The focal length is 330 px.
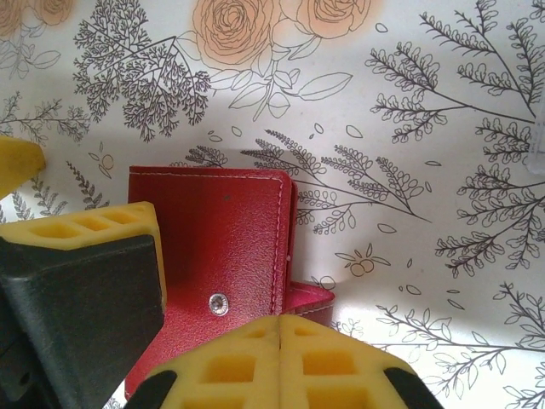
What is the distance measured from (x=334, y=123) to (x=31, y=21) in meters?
0.175

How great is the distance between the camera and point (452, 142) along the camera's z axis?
11.0 cm

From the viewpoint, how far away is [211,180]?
12.3cm

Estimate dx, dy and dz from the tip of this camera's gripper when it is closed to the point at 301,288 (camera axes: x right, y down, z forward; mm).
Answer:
(9, -3, 36)

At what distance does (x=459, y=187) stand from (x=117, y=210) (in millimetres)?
116

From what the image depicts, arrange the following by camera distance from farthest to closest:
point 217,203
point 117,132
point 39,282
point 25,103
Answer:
1. point 25,103
2. point 117,132
3. point 217,203
4. point 39,282

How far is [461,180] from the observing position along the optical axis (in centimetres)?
11.0

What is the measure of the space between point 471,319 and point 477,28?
0.096 meters

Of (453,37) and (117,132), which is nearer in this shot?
(453,37)

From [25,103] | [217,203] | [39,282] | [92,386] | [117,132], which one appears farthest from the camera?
[25,103]

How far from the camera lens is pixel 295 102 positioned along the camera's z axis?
0.421 ft

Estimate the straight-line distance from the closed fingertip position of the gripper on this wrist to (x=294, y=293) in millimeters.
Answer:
34

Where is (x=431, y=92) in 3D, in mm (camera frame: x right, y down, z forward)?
(53, -38, 112)

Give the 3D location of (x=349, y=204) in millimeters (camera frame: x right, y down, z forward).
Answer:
(28, 0, 124)

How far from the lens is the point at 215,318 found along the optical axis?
4.83 inches

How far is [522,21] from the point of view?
0.102 m

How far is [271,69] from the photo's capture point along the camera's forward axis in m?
0.131

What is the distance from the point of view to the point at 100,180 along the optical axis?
6.54 inches

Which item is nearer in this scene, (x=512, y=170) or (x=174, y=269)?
(x=512, y=170)

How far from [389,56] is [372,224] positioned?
2.34 inches

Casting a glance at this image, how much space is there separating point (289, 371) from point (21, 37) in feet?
0.721

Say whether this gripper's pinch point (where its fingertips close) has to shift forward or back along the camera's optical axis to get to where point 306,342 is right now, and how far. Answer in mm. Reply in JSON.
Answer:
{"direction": "back", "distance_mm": 20}

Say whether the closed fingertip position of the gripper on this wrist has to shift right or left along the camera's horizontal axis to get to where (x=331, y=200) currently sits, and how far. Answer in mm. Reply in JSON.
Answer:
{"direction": "right", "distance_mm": 20}

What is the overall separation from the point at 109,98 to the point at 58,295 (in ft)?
0.387

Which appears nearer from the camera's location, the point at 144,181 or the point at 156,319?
the point at 156,319

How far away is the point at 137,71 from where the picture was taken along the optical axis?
154 millimetres

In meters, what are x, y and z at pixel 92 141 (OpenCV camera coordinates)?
(-0.092, -0.031, 0.166)
